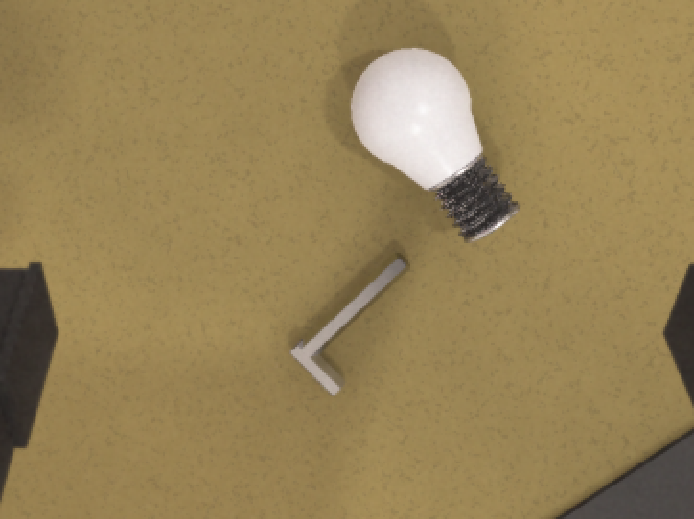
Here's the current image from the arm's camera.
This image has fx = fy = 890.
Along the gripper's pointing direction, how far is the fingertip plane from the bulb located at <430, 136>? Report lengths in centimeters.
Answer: About 7.7 cm.
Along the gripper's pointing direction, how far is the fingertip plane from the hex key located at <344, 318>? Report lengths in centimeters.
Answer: About 7.3 cm.
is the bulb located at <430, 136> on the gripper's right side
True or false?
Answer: true
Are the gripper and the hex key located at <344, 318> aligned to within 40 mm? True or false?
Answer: false
